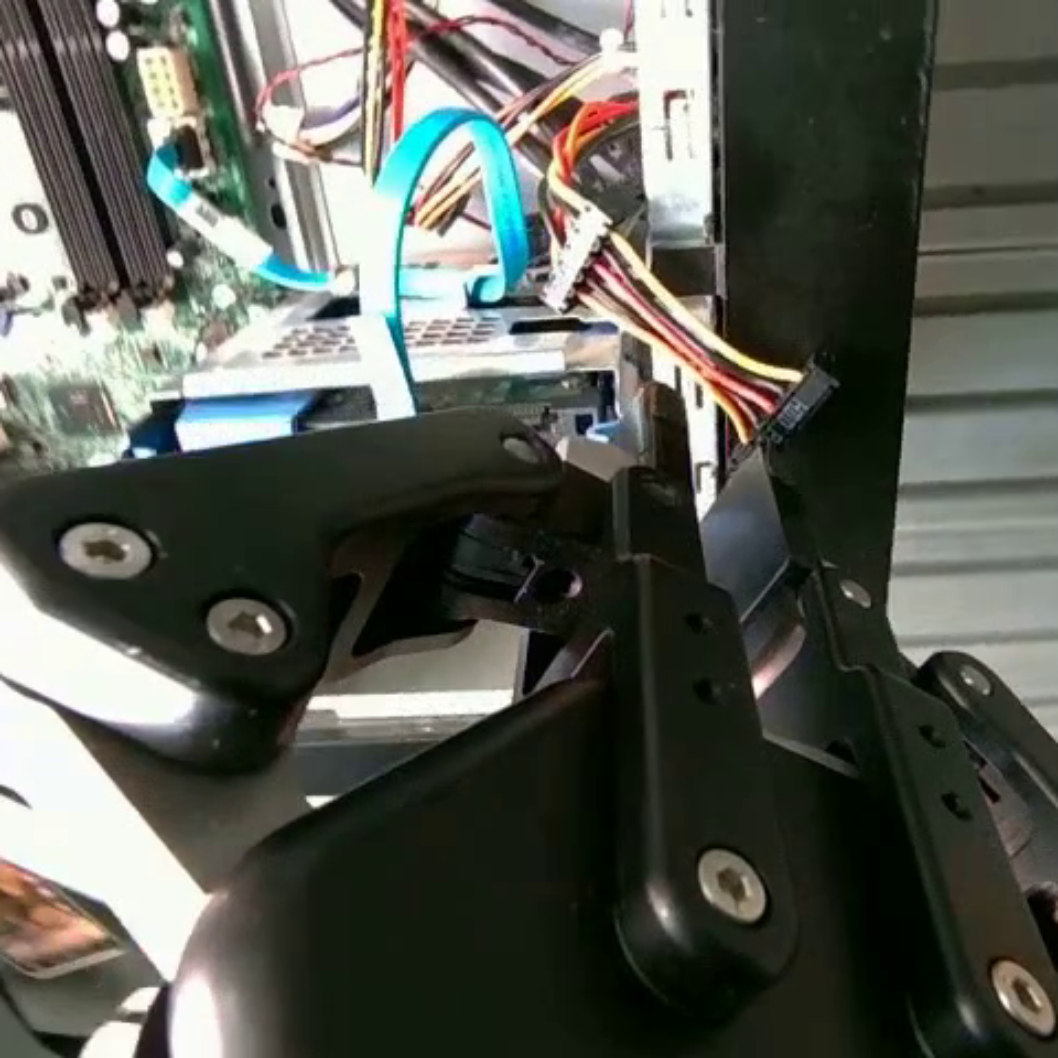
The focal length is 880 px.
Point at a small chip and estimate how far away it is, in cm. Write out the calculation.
Location: (82, 406)
Edges: (54, 408), (113, 408)
Apparent size = 113 - 54 = 59 px
Actual size ≈ 2.4 cm
Depth = focal length · actual size / apparent size = 880 · 2.4 / 59 = 35.8 cm
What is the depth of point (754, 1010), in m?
0.07
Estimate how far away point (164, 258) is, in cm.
30.6
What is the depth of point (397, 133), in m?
0.24
